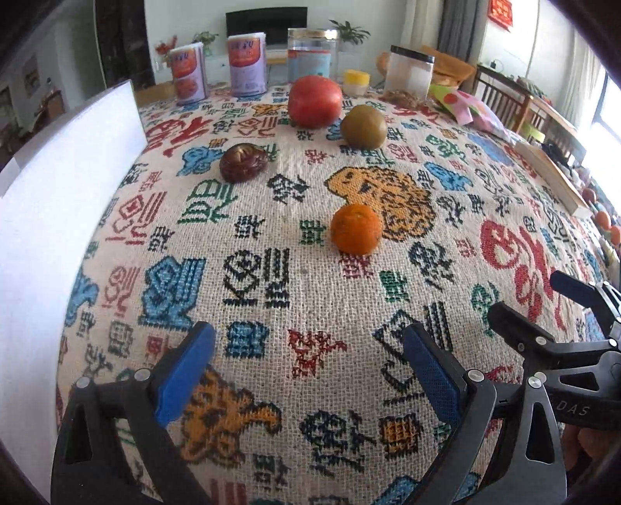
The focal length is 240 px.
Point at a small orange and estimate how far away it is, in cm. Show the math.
Pixel: (355, 229)
Endpoints: (347, 254), (364, 204)
Apparent span = sqrt((364 - 347)**2 + (254 - 204)**2) = 53 px
Actual span ~ 3.3 cm
Distance = focal length * actual span / apparent span = 240 * 3.3 / 53 = 14.9 cm
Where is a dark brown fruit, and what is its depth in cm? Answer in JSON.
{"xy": [243, 162], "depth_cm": 17.8}
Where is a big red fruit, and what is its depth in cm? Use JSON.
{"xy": [314, 101], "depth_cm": 21.4}
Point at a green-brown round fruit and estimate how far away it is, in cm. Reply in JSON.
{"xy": [364, 126], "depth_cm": 20.3}
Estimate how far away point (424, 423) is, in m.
0.090
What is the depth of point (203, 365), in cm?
9.5
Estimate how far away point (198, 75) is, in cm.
30.6
